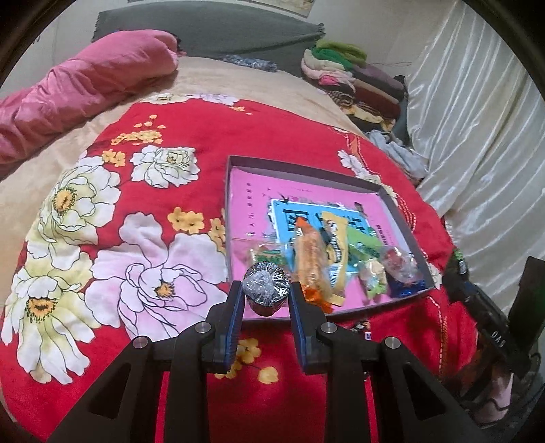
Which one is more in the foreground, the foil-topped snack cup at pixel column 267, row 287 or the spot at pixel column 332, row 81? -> The foil-topped snack cup at pixel column 267, row 287
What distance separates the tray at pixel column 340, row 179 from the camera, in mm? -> Approx. 352mm
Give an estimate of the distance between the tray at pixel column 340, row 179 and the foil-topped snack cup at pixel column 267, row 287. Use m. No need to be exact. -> Approx. 0.30m
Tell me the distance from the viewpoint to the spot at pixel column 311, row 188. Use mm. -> Approx. 334mm
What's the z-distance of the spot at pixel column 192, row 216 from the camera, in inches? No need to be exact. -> Approx. 9in
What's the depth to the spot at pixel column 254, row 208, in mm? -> Approx. 271mm
